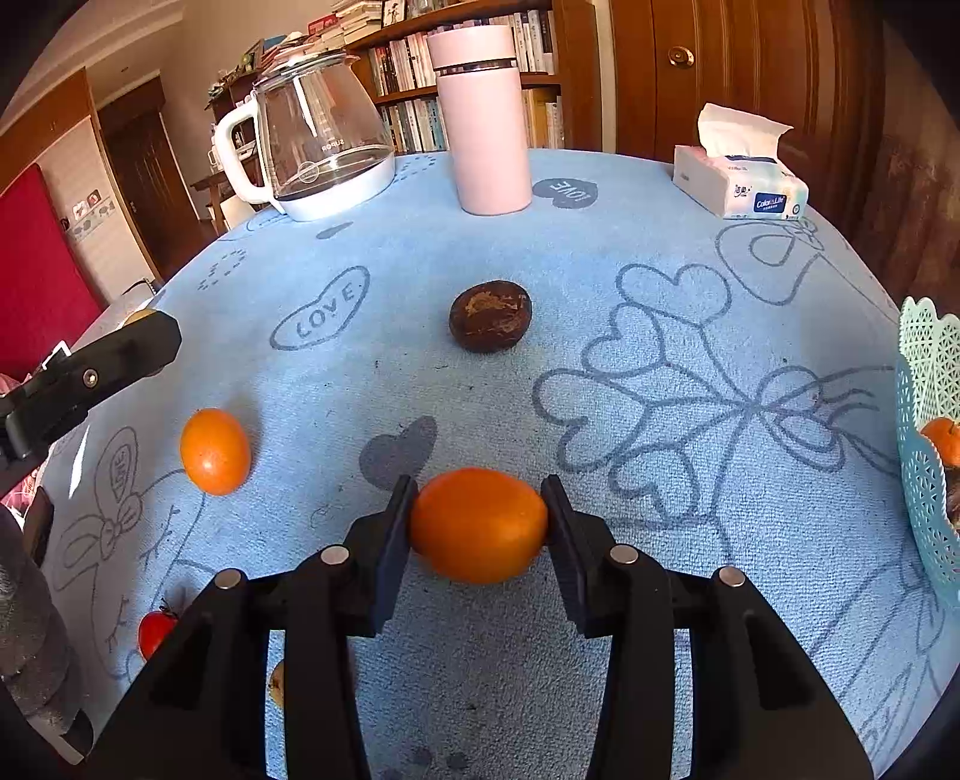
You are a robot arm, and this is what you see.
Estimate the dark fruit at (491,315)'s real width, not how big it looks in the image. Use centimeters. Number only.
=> 3.9
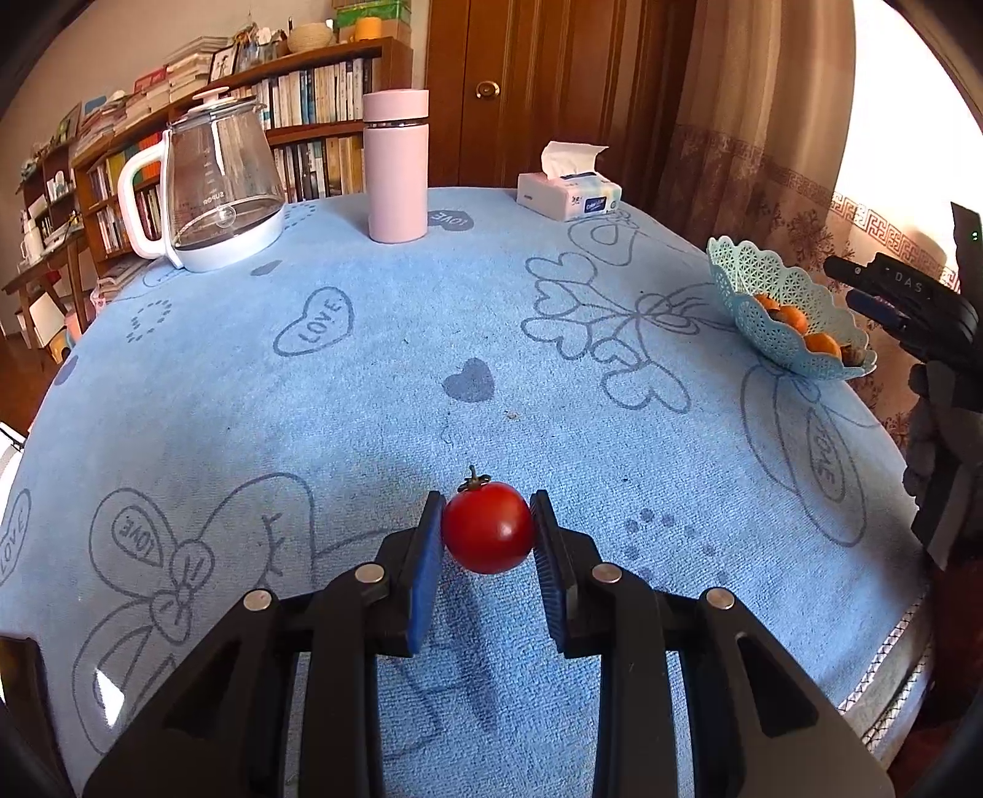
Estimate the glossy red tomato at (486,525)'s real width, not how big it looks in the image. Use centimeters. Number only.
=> 2.9
